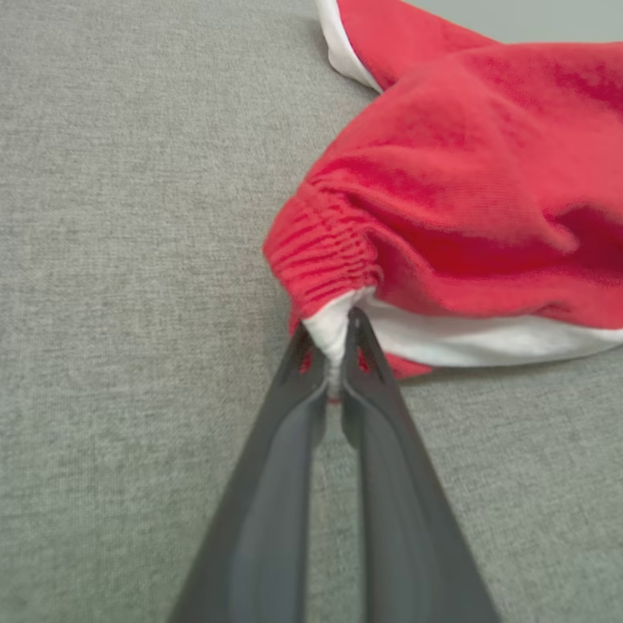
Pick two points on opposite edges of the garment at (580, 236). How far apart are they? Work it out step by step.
Real span ≈ 10.4 cm
Edges: (557, 359), (617, 43)
Apparent span = √((617 - 557)² + (359 - 43)²) = 322 px
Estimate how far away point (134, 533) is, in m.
0.088
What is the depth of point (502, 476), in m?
0.117
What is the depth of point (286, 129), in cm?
17.6
